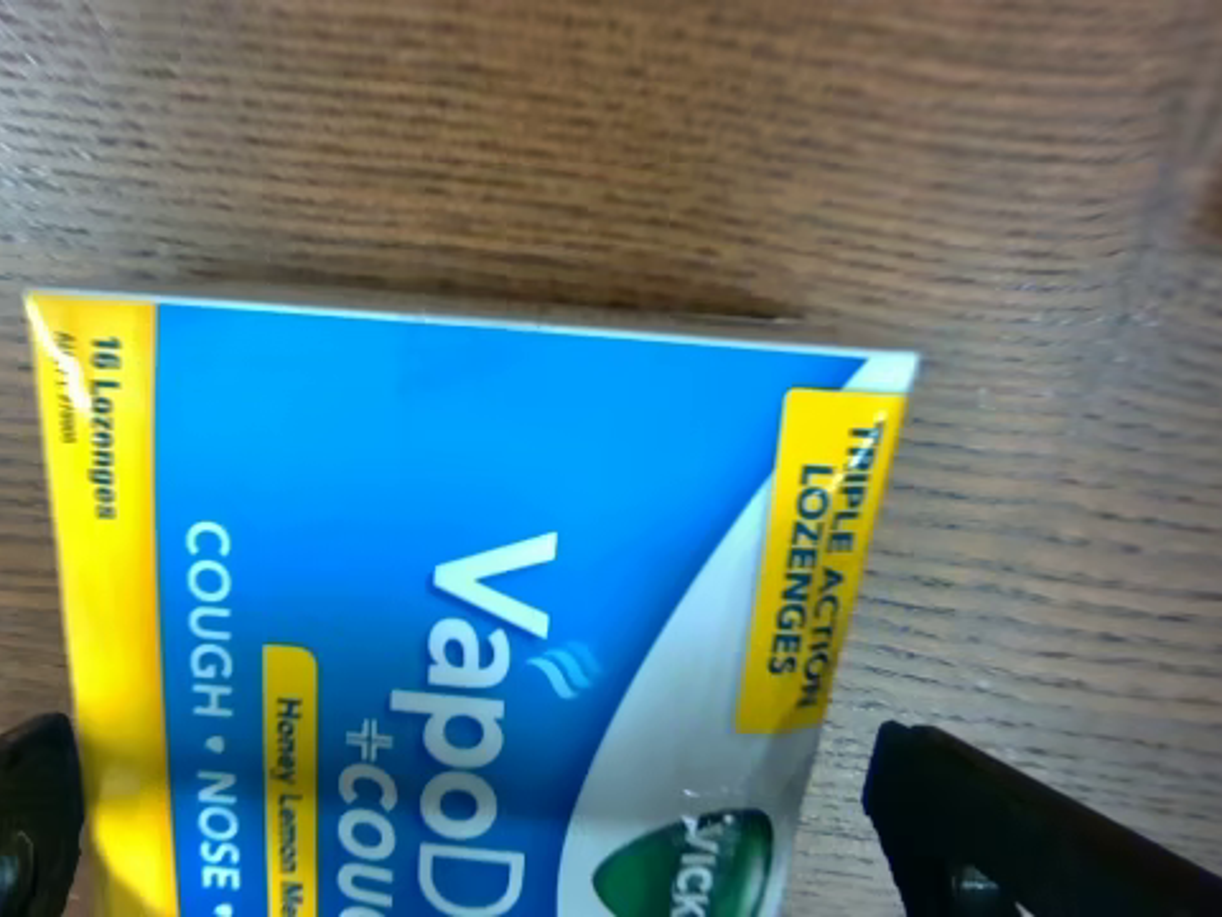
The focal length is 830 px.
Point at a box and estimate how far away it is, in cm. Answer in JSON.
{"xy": [464, 533], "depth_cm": 7.6}
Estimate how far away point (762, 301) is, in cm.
10.0
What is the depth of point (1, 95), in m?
0.096
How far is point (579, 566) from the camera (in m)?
0.077
